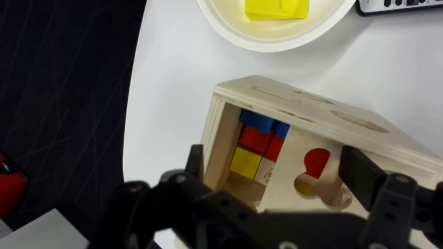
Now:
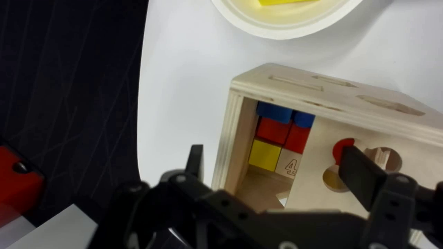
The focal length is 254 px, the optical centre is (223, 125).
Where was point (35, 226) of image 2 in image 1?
[12, 230]
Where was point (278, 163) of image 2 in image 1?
[257, 171]
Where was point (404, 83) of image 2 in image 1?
[379, 101]
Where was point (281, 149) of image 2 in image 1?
[261, 158]
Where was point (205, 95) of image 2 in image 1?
[192, 102]
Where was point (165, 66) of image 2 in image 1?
[155, 72]
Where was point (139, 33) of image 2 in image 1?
[136, 41]
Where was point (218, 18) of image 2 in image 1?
[209, 29]
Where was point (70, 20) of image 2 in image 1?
[69, 24]
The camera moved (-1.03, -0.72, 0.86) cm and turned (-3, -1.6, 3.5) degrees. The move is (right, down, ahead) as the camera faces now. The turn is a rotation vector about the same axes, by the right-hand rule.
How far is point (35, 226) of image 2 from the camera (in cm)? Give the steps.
In image 1: (12, 230)
Lens distortion: small
Without the rotation = (12, 230) rotated by (3, 1.6, -3.5) degrees = (34, 225)
Shift in x = 34 - 35 = -1 px, too small to triangulate
Depth by eye ≈ 166.7 cm
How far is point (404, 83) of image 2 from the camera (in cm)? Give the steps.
In image 1: (379, 101)
Lens distortion: small
Without the rotation = (379, 101) rotated by (3, 1.6, -3.5) degrees = (388, 77)
Shift in x = 388 - 404 = -16 px
Pixels from centre = 388 - 223 = 165 px
Depth = (focal length × move right - pixels from centre × move ahead) / shift = (254 × (-1.03) - 165 × 0.86) / (-16) = (-261.62 - 141.9) / (-16) = -403.52 / (-16) = 25.2 cm
